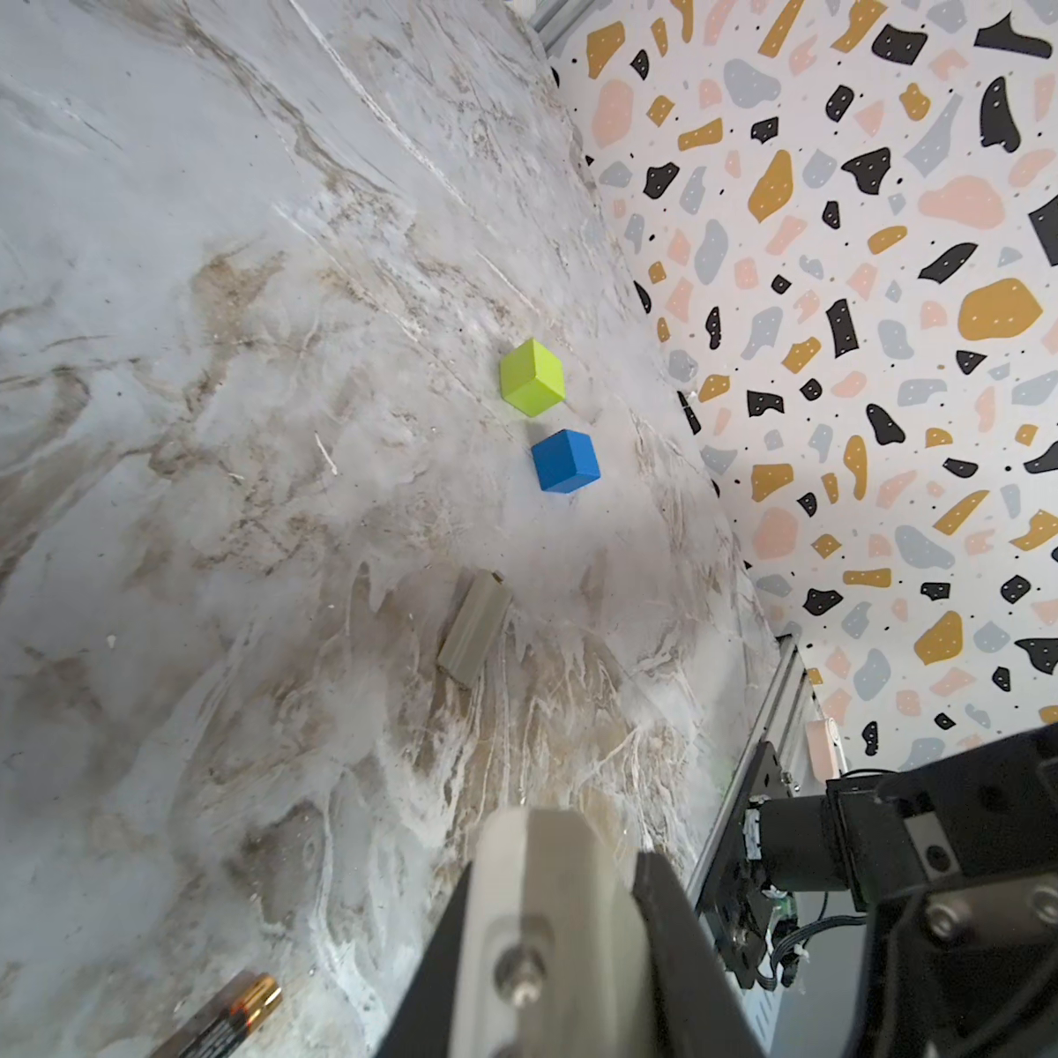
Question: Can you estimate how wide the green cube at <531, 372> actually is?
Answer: Roughly 4.2 centimetres.

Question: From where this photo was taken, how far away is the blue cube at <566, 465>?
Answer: The depth is 37.9 centimetres.

